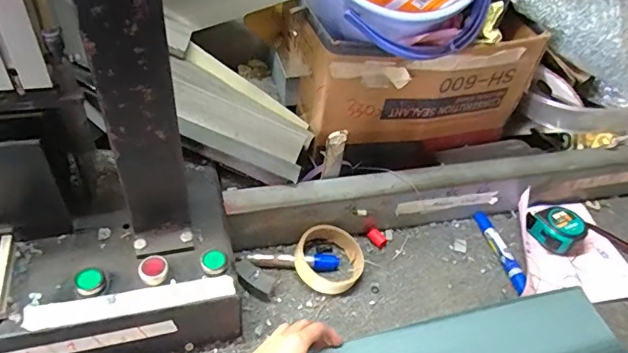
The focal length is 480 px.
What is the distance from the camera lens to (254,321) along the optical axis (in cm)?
55.2

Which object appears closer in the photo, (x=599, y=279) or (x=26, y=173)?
(x=26, y=173)

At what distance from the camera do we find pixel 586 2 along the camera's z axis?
0.638m

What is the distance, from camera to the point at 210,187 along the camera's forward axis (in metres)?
0.578

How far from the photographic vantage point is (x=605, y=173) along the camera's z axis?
705mm

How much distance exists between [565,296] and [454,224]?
165mm

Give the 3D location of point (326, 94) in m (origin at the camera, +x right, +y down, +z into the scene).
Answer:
(0.016, -0.104, 0.604)

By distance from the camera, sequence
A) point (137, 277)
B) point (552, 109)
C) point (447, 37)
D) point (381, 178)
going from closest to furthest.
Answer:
point (137, 277)
point (447, 37)
point (381, 178)
point (552, 109)

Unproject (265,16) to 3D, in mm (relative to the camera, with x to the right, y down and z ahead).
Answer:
(-73, -239, 715)

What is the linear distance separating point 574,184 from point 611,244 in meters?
0.097

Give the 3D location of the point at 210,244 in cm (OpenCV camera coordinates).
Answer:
(-11.3, 7.4, 52.2)

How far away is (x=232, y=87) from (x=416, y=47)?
0.867 feet

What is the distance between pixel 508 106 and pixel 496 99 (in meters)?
0.035

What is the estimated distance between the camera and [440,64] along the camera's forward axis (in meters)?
0.589

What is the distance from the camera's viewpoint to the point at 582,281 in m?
0.641

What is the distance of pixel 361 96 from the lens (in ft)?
2.011

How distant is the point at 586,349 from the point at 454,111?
0.335 metres

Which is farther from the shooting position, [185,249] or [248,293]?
[248,293]

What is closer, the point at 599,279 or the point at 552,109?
the point at 599,279

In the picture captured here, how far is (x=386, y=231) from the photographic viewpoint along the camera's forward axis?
2.175ft

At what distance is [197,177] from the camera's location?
588mm

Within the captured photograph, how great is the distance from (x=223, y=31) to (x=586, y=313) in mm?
606

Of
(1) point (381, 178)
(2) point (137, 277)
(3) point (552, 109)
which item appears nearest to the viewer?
(2) point (137, 277)
